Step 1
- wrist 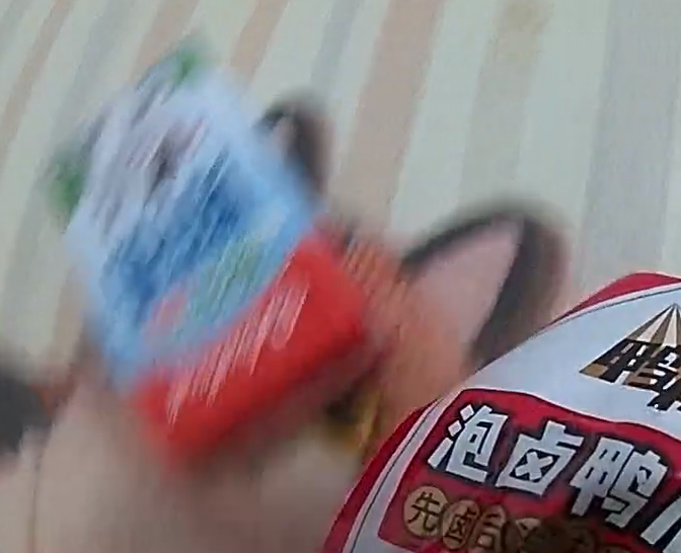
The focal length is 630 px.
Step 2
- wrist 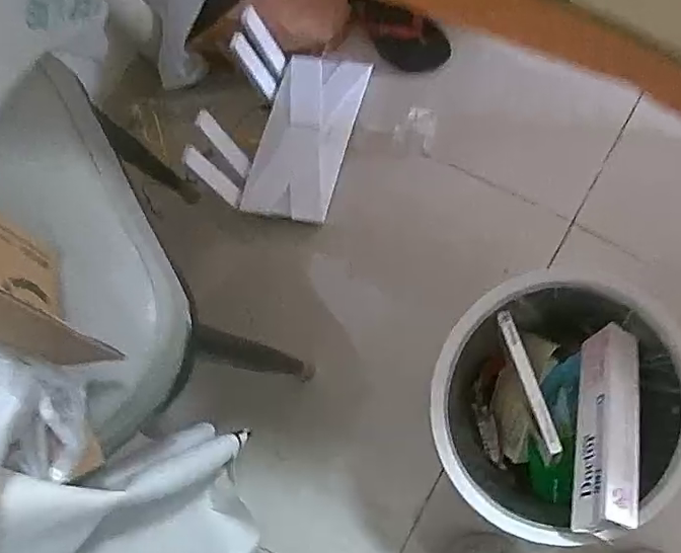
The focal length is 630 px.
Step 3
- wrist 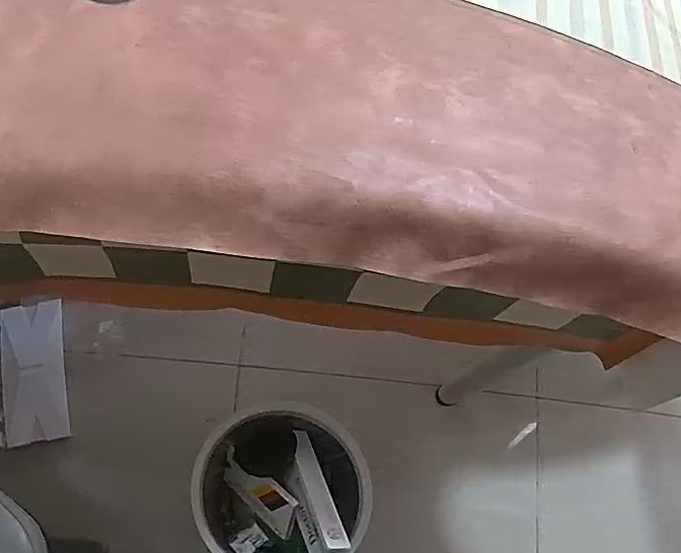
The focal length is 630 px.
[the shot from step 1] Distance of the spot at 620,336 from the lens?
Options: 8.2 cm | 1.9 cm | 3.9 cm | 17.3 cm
8.2 cm

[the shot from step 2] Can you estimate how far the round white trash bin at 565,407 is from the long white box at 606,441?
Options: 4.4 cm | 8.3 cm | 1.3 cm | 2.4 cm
8.3 cm

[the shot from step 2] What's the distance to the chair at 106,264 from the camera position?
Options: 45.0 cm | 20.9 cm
45.0 cm

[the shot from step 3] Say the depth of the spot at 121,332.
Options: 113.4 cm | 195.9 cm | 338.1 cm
113.4 cm

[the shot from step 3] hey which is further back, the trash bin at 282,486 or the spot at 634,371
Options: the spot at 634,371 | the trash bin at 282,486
the trash bin at 282,486

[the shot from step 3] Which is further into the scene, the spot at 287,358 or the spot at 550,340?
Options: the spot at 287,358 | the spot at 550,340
the spot at 287,358

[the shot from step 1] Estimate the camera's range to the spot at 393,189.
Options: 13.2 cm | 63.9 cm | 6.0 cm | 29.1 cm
13.2 cm

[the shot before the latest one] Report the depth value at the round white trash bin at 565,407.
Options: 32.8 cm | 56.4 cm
56.4 cm

